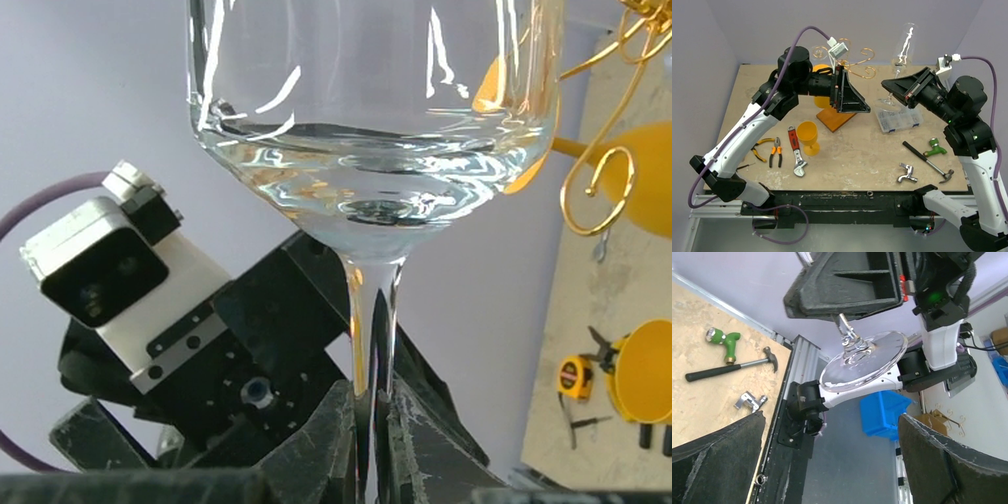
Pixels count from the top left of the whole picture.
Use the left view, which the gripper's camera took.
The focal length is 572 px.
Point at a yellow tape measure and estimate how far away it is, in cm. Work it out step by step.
Location: (572, 378)
Edge pixels: (573, 399), (577, 355)
Apparent size = √((577 - 573)² + (399 - 355)²) = 44 px
Actual size ≈ 6.2 cm
Distance from the camera = focal length · actual size / apparent size = 572 · 6.2 / 44 = 80.6 cm
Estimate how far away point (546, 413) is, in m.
0.882
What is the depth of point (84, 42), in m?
0.776
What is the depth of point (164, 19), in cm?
79.9
